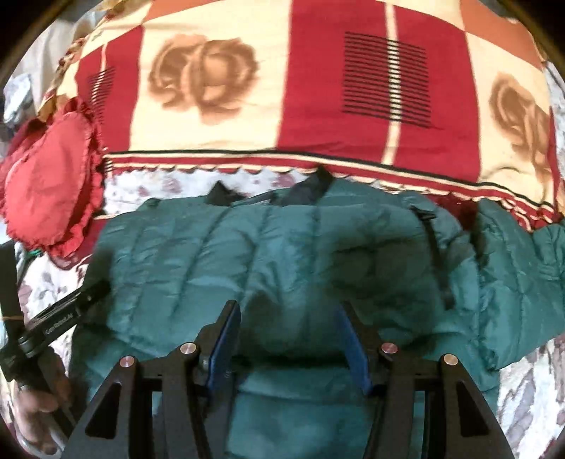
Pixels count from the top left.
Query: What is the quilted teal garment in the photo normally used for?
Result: It is normally worn to keep a person warm.
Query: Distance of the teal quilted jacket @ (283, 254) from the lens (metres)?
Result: 0.168 meters
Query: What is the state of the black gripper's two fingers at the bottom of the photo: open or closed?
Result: Open
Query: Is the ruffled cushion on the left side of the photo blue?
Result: No, the ruffled cushion is red.
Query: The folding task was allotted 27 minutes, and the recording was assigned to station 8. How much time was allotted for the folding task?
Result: 27 minutes
